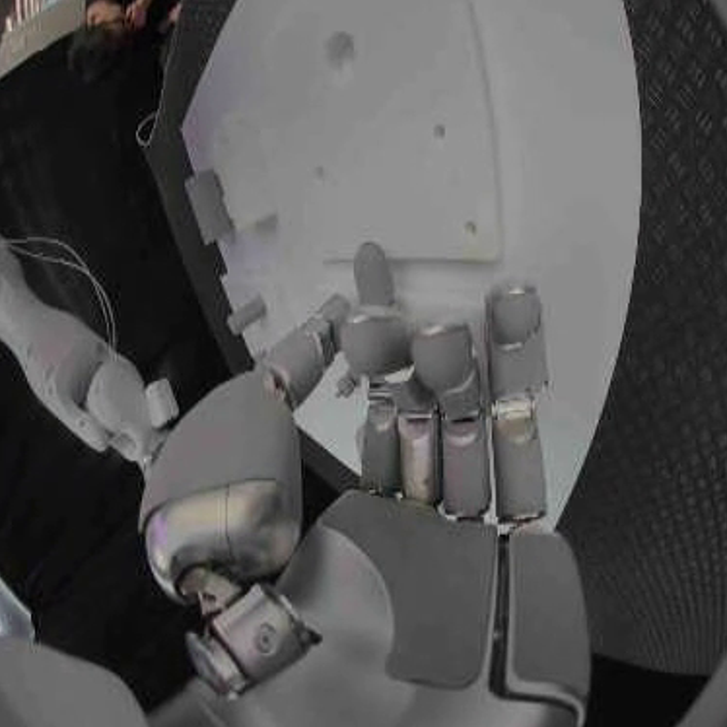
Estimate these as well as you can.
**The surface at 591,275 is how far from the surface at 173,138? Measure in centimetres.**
~48.0 cm.

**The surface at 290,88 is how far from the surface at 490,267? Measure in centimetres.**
~13.2 cm.

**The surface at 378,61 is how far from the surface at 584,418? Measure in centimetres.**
~15.4 cm.

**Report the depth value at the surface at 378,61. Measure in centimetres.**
~7.9 cm.

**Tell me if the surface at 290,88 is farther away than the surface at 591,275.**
Yes.

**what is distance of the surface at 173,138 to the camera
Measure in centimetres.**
~27.4 cm.

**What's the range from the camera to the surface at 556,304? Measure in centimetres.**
~8.7 cm.

